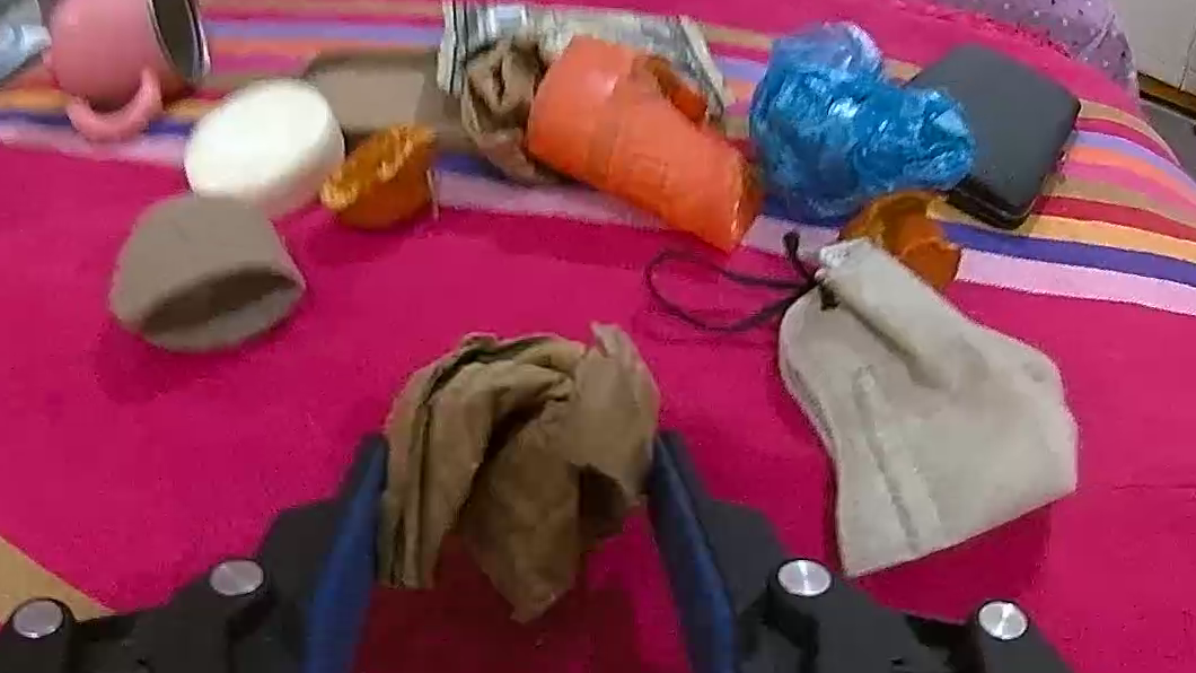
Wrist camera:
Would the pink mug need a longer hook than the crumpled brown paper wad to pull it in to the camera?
Yes

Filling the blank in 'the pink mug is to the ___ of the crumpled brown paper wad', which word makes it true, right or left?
Left

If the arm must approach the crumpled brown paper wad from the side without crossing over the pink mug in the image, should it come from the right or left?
Right

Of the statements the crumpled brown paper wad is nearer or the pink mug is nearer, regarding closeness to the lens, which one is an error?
The pink mug is nearer

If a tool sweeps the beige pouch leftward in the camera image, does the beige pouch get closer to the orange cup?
Yes

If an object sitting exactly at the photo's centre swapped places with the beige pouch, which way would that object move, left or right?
Right

